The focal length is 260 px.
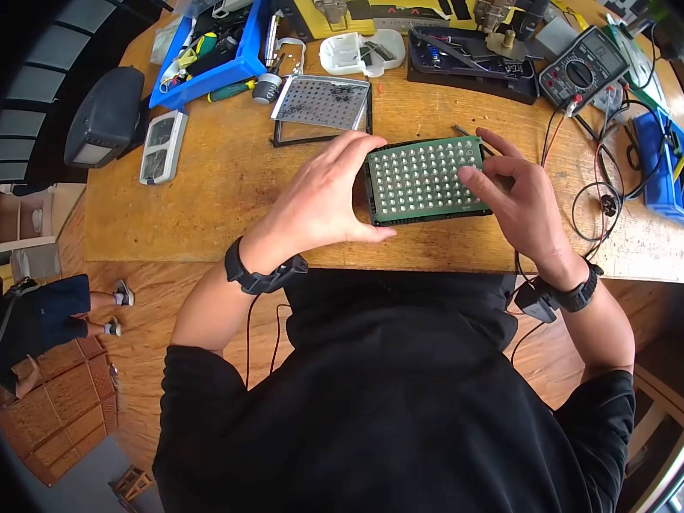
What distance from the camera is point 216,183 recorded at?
15.08 inches

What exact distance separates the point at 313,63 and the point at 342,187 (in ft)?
0.875

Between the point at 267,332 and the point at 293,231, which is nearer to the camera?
the point at 293,231

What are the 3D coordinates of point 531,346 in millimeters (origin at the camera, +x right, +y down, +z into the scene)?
(948, 444, 1003)

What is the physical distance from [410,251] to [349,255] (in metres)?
0.079

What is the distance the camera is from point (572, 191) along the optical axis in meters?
0.267

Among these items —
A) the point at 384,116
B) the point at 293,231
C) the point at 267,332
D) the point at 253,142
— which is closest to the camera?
the point at 293,231

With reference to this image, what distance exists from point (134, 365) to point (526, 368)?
3.503m

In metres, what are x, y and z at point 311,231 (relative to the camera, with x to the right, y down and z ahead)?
(-0.030, -0.024, 0.255)

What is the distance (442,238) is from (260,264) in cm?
22.3

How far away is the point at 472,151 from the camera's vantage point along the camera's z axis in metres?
0.234

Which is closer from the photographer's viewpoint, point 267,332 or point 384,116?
point 384,116

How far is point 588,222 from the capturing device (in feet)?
0.866

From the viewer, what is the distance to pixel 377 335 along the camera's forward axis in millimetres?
346

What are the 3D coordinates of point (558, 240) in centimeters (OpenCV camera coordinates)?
(19.6, -1.8, 17.8)

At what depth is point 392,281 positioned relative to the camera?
1.599 feet

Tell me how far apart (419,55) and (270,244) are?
308 mm

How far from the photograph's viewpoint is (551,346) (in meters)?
1.043

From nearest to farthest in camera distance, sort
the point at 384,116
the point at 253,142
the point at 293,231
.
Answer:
the point at 293,231, the point at 384,116, the point at 253,142

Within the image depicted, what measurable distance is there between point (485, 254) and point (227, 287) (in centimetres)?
32.3

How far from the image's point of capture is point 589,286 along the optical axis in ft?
0.568

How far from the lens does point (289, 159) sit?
352 mm

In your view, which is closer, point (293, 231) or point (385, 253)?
point (293, 231)
